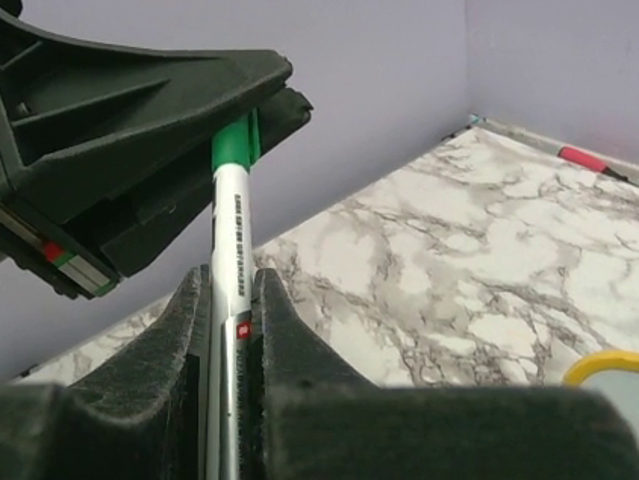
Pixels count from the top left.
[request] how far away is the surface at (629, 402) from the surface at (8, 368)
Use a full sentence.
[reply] The estimated distance from the surface at (629, 402) to the surface at (8, 368) is 23.1 inches.
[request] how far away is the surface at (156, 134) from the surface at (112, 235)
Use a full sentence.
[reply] The estimated distance from the surface at (156, 134) to the surface at (112, 235) is 1.6 inches.
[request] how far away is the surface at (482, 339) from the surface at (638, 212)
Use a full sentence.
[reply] The estimated distance from the surface at (482, 339) to the surface at (638, 212) is 9.1 inches.
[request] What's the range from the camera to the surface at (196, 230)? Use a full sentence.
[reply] The estimated depth of the surface at (196, 230) from the camera is 26.2 inches.
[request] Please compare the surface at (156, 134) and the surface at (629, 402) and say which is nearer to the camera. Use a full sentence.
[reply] From the camera's viewpoint, the closer of the surface at (156, 134) and the surface at (629, 402) is the surface at (156, 134).
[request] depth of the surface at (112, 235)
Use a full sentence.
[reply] From where the picture was taken, the surface at (112, 235) is about 7.0 inches away.
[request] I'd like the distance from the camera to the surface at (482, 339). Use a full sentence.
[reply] The surface at (482, 339) is at a depth of 20.5 inches.
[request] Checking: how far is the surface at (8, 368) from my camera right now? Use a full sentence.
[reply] The surface at (8, 368) has a depth from the camera of 24.0 inches.
